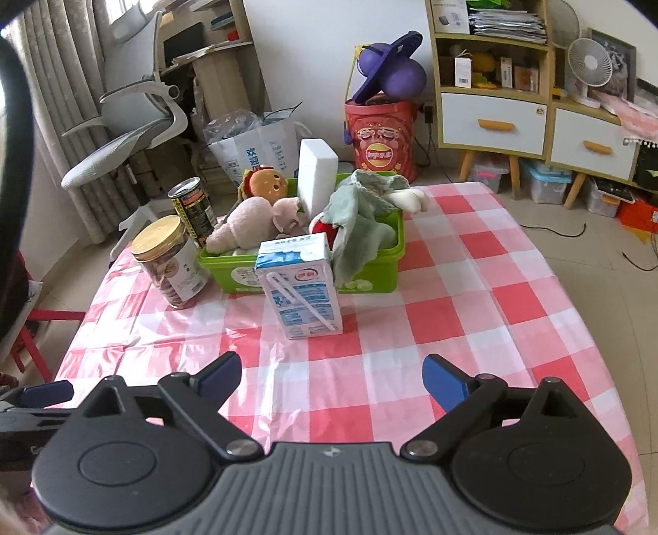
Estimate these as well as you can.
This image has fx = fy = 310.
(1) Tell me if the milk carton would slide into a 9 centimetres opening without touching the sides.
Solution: Yes.
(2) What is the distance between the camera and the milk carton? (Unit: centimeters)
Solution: Somewhere near 26.3 centimetres.
